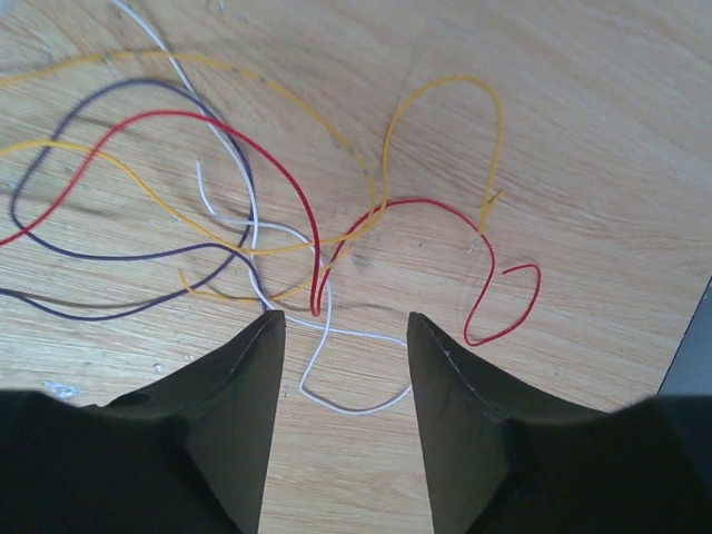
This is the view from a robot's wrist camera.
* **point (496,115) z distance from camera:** 256 millimetres.
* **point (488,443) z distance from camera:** 63 millimetres.
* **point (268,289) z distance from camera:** 241 millimetres.
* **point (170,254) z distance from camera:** 220 millimetres.
